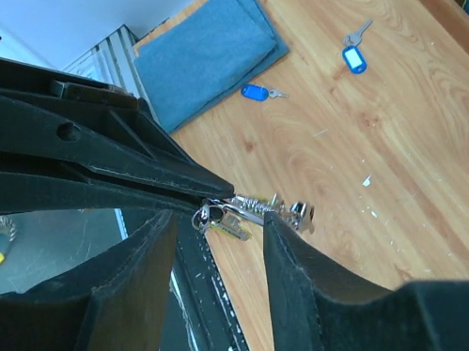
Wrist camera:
Prompt: Estimate the real-world distance between the blue cloth seen at (211, 54) and the blue tag seen at (254, 92). Answer in centimetres.
Response: 10.8cm

Prompt: In this image, is the blue cloth seen at (211, 54) narrower than 10cm?
Response: no

